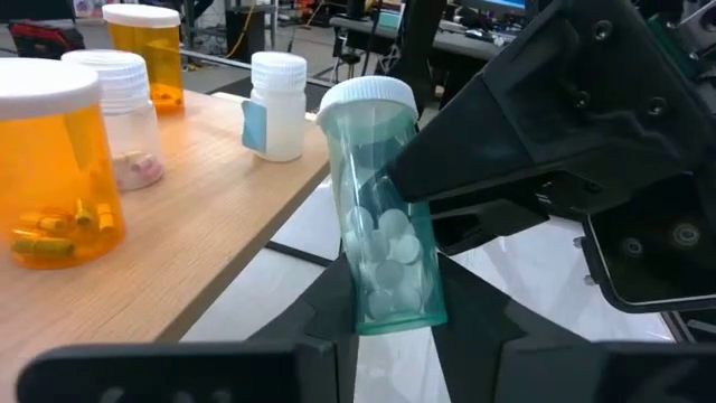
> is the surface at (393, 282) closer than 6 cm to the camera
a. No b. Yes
a
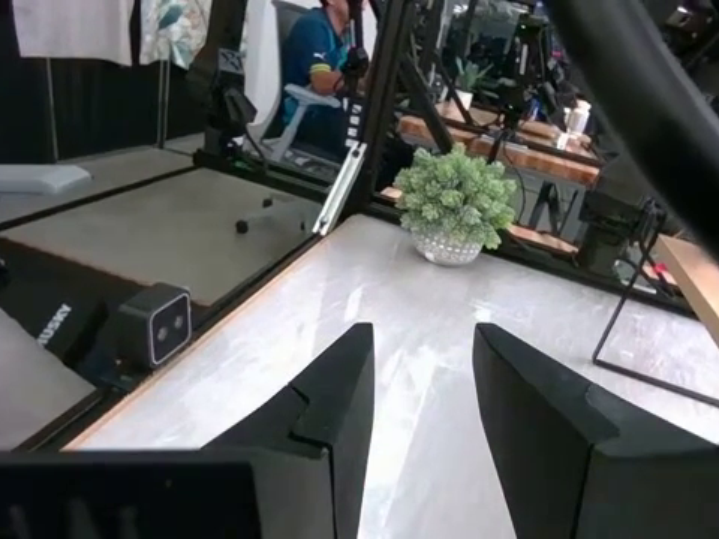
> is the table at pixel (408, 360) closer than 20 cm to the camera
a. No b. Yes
a
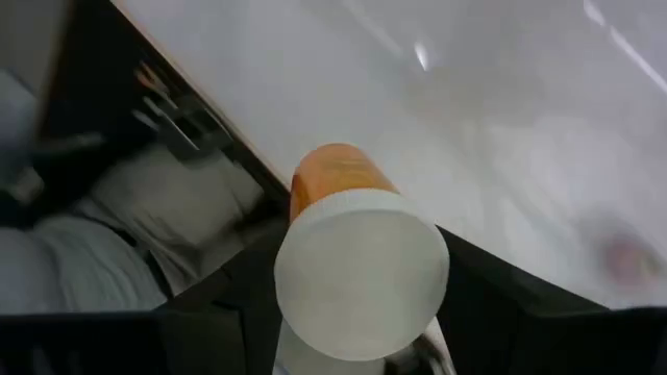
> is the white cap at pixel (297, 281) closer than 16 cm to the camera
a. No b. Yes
b
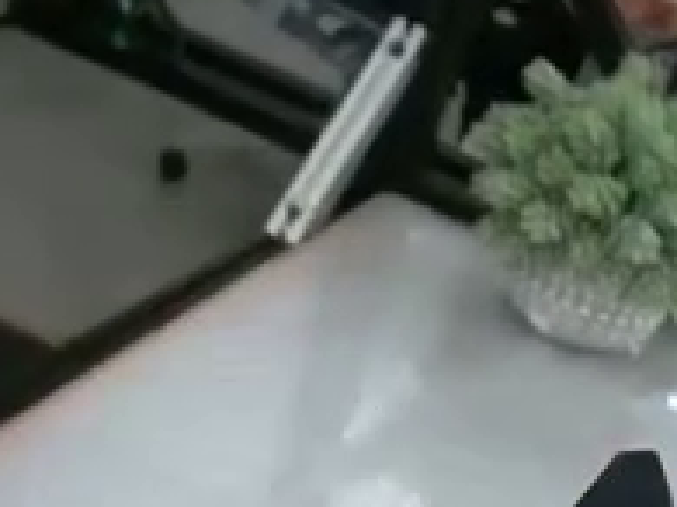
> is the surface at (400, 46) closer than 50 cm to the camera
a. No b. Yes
a
